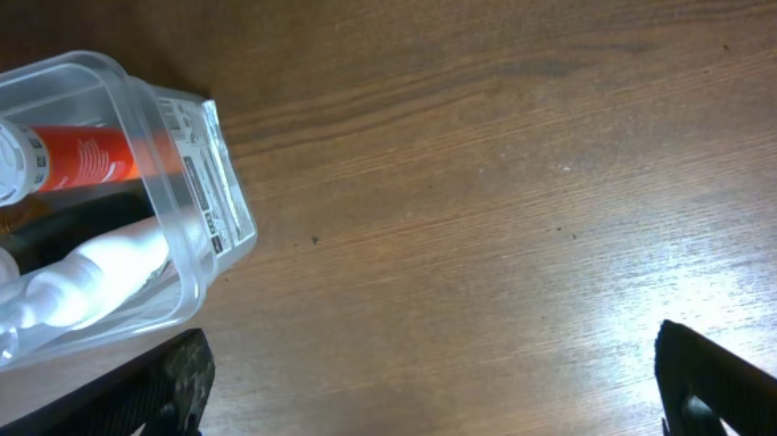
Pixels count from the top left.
The white bottle has a depth from the camera of nineteen centimetres.
Compared with the fingertips, the white bottle sits off to the side by fifteen centimetres left.
